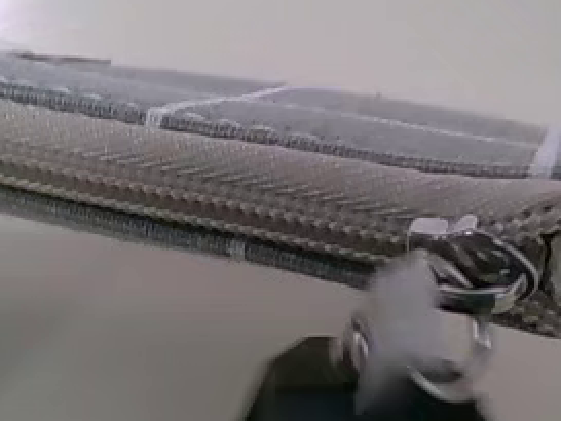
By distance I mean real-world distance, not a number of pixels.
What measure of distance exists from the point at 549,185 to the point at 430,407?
0.028m

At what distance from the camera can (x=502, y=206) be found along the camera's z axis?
8.4 cm

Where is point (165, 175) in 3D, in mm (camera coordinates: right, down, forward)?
(-13, -4, 90)

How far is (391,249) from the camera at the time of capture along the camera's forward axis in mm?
84

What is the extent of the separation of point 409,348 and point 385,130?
1.16 inches

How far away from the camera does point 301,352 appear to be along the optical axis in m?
0.082

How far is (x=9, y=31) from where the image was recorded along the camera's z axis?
0.415 m

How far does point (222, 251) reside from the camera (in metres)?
0.091

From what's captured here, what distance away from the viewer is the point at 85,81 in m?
0.106

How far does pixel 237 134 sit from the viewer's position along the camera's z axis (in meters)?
0.093

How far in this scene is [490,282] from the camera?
3.29 inches

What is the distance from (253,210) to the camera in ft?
0.284

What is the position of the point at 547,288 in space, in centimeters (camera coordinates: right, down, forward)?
(2.8, 0.8, 8.6)

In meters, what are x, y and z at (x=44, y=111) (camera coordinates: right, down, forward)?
(-0.028, -0.011, 0.097)

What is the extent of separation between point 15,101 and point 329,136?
1.50 inches
